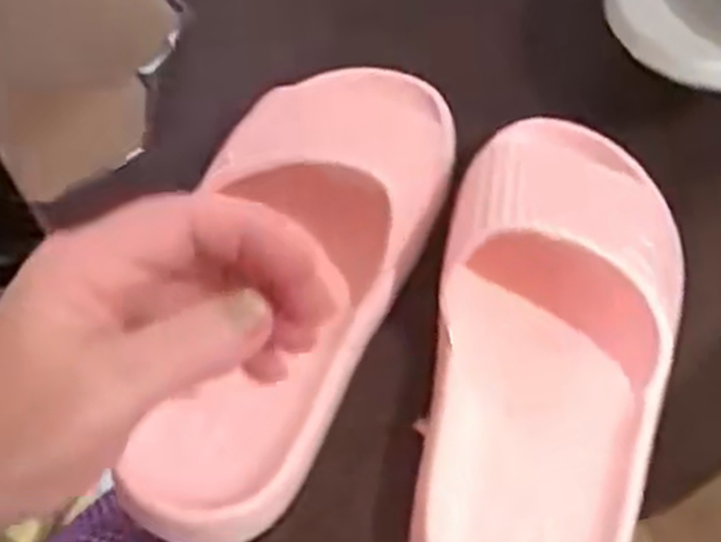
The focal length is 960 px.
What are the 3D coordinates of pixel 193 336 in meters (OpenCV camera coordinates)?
(-0.047, 0.018, 0.272)

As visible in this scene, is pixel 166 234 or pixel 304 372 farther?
pixel 304 372

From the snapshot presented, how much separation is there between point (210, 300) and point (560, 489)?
0.160 m

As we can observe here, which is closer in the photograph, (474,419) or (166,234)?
(166,234)

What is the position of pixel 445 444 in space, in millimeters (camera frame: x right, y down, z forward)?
(33, 66, 368)

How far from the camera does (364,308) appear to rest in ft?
1.275

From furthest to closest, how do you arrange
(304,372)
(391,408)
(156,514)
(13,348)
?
1. (391,408)
2. (304,372)
3. (156,514)
4. (13,348)

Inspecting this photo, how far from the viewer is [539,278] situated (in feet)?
1.409

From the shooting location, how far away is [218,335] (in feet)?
0.898

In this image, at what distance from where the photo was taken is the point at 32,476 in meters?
0.268

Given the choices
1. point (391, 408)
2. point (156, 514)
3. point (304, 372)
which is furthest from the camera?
point (391, 408)

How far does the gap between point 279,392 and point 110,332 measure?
4.65 inches

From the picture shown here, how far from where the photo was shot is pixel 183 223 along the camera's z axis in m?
0.285

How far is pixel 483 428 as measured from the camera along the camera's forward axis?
0.370m

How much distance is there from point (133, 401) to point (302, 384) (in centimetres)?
12.5

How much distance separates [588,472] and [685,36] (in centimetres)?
20.8

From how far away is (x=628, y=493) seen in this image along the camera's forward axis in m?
0.358

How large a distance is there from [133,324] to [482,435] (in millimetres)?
152

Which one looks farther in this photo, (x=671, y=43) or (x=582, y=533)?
(x=671, y=43)

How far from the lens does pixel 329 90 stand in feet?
1.492

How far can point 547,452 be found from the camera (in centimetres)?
36.7

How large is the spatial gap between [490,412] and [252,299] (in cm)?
13.2

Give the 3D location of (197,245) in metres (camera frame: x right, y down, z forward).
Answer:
(-0.049, -0.008, 0.288)
